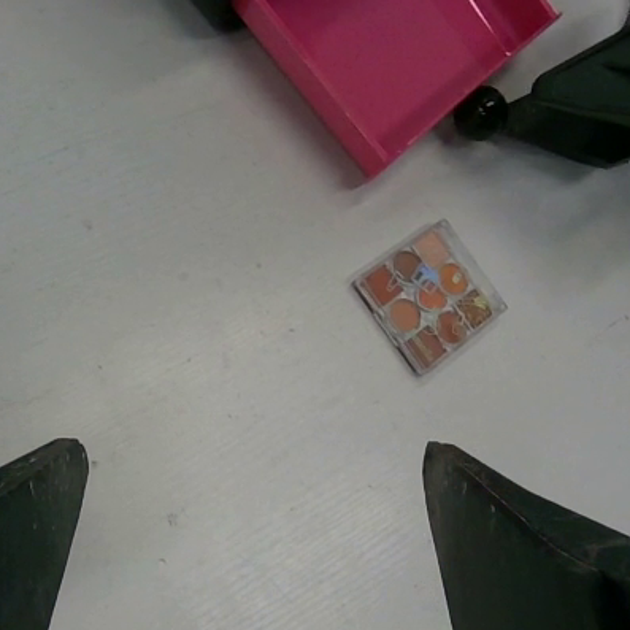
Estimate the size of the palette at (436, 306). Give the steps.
Physical size ~ 6.9 cm
Edge pixels: (395, 248), (465, 347)
Size in pixels = sqrt((465 - 395)**2 + (347 - 248)**2) = 121 px
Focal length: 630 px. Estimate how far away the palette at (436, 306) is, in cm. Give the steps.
Depth = focal length * physical size / size in pixels = 630 * 6.9 / 121 = 35.9 cm
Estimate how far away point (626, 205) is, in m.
0.42
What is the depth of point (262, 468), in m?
0.31
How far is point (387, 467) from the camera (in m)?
0.33
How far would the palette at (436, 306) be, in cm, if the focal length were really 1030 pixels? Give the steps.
Depth = focal length * physical size / size in pixels = 1030 * 6.9 / 121 = 58.7 cm
